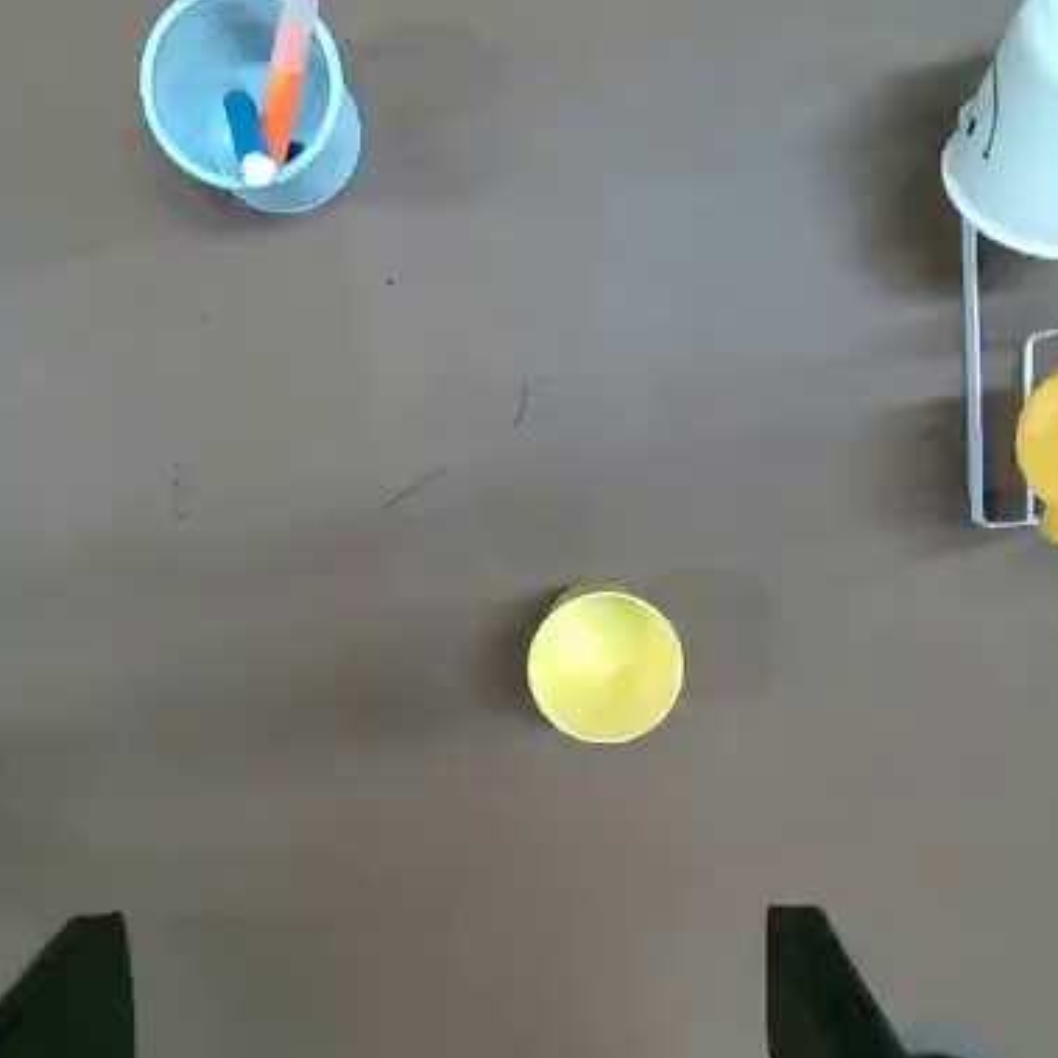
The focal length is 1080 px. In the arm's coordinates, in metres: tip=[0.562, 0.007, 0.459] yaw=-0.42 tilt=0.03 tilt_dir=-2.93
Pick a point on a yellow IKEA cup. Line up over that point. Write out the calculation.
Yellow IKEA cup: at (604, 657)
Spot straight below the gripper: (523, 526)
Error right in the picture ≈ 0.042 m
Error up in the picture ≈ -0.057 m
Picture right, in the arm's axes = (cos(yaw), sin(yaw)) = (cos(-0.42), sin(-0.42)) = (0.913, -0.408)
Picture up, in the arm's axes = (-sin(yaw), cos(yaw)) = (0.408, 0.913)
Move = error right × picture right + error up × picture up = 0.042 × (0.913, -0.408) + (-0.057) × (0.408, 0.913) = (0.015, -0.069) m
Target = tip + move = (0.562, 0.007) + (0.015, -0.069) = (0.577, -0.062) m
Distance to move = √(0.015² + (-0.069)²) = 0.071 m
Lined up to begin with (within 0.02 m)? 0.071 ≥ 0.02, so no
